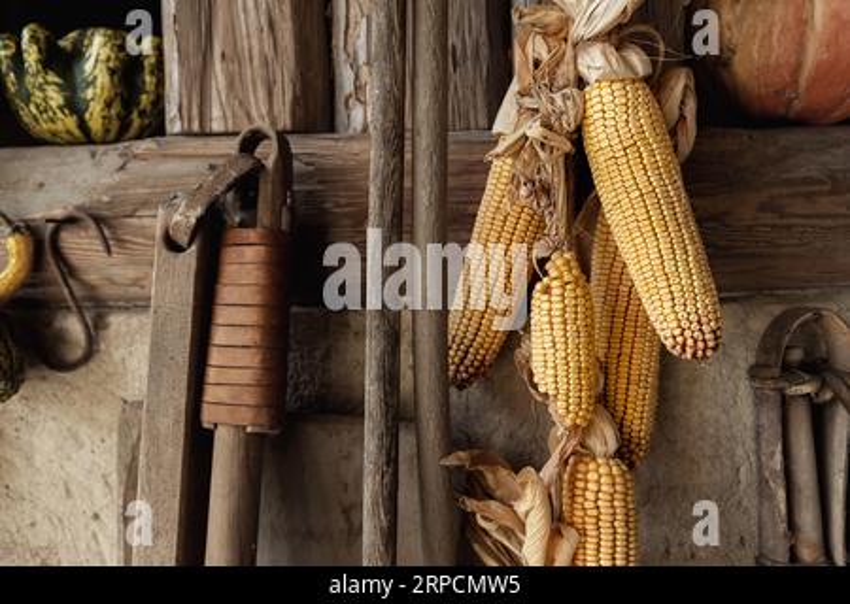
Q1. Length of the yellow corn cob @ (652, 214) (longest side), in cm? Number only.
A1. 19.3

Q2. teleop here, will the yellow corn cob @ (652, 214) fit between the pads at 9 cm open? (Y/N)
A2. Y.

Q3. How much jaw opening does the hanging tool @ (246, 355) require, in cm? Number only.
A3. 5.5

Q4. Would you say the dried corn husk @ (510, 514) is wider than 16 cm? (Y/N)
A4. N.

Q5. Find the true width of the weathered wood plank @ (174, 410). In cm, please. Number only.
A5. 3.9

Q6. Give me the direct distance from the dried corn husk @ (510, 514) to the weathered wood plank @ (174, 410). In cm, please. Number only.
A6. 25.5

